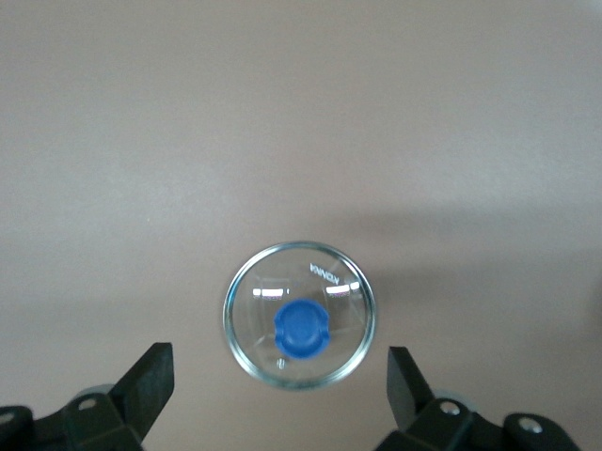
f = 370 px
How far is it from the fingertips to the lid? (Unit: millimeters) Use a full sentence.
The separation between the fingertips and the lid measures 199mm.
